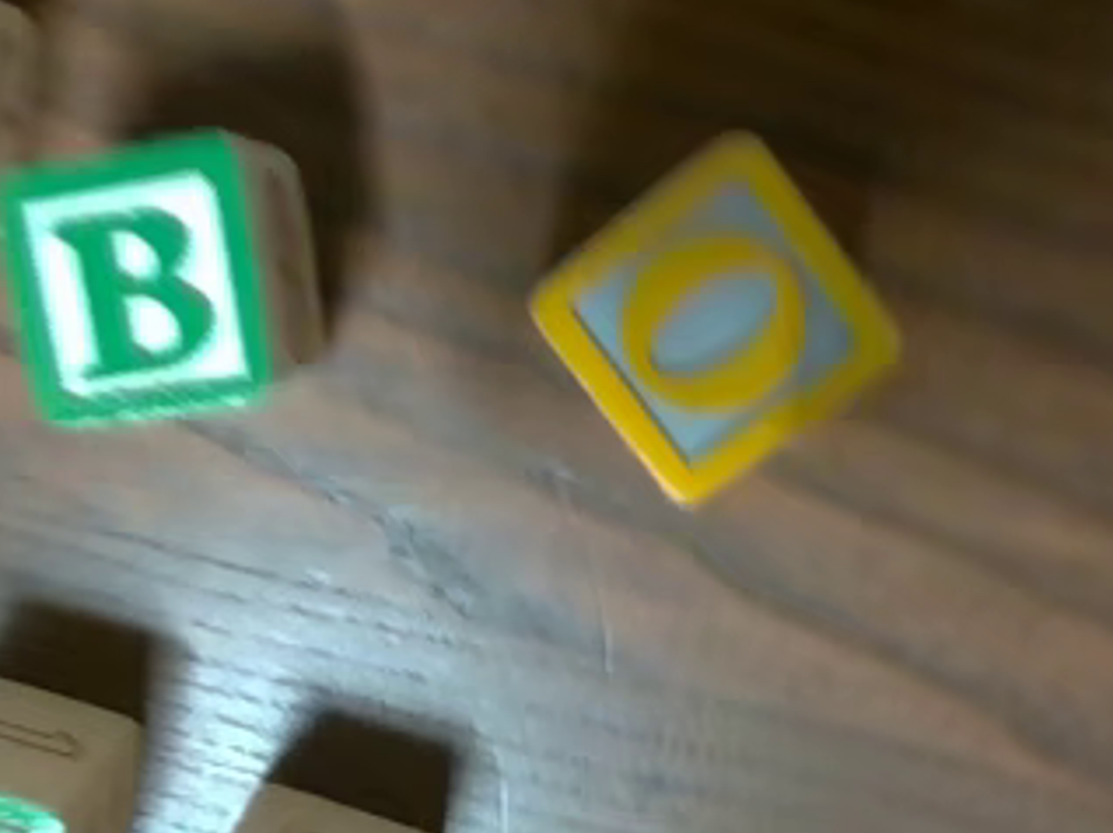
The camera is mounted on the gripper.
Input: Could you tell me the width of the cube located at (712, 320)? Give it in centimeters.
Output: 2.9
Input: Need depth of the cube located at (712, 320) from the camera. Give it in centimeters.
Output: 12.3
